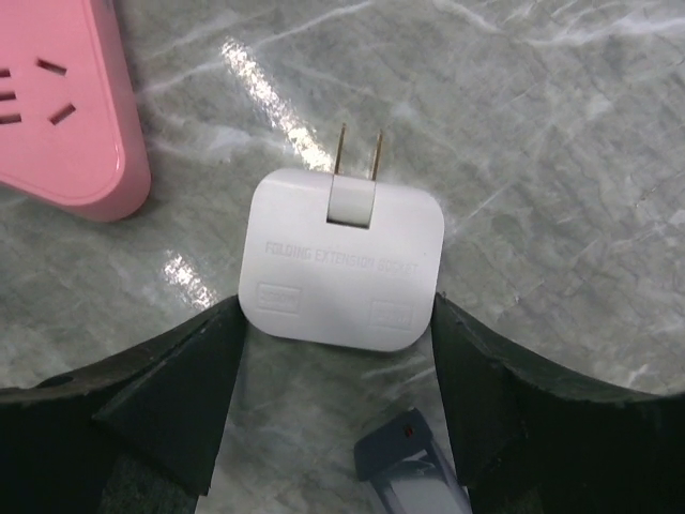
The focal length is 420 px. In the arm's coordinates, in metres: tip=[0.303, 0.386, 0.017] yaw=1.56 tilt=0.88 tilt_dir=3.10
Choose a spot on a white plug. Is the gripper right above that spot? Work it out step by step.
White plug: at (340, 260)
Where the gripper would land: (335, 306)
Offset right in the picture ≈ 0.002 m
Offset up in the picture ≈ 0.016 m
Picture right, in the arm's axes = (cos(yaw), sin(yaw)) = (cos(1.56), sin(1.56)) = (0.011, 1.000)
Picture up, in the arm's axes = (-sin(yaw), cos(yaw)) = (-1.000, 0.011)
Move = offset right * picture right + offset up * picture up = 0.002 * (0.011, 1.000) + 0.016 * (-1.000, 0.011) = (-0.016, 0.002) m
Goal = tip + move = (0.303, 0.386) + (-0.016, 0.002) = (0.287, 0.388) m
Length of the move = sqrt((-0.016)^2 + 0.002^2) = 0.016 m
Lined up (within 0.02 m)? 0.016 < 0.02, so yes
